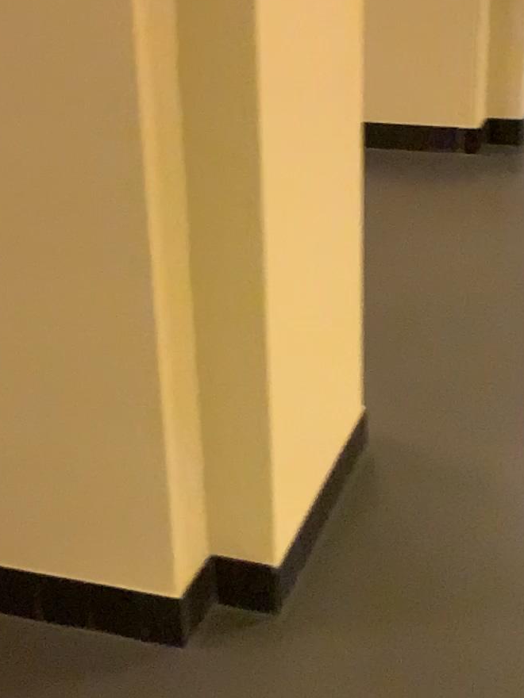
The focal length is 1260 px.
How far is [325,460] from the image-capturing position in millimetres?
2284

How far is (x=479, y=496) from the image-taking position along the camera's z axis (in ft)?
8.06

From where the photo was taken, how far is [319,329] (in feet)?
7.15

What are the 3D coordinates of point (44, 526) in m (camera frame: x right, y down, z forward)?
(-0.36, 0.29, 2.10)

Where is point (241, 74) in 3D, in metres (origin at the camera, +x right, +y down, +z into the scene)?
(-0.03, -0.38, 1.74)

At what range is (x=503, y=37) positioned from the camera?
4242 mm

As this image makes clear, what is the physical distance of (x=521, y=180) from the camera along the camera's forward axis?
4095 millimetres

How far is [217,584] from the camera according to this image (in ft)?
7.07

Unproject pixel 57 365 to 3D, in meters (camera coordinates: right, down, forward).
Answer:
(-0.32, 0.03, 1.94)

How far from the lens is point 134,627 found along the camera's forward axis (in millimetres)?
2120

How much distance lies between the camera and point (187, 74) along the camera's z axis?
174cm

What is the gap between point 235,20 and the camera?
1708 millimetres
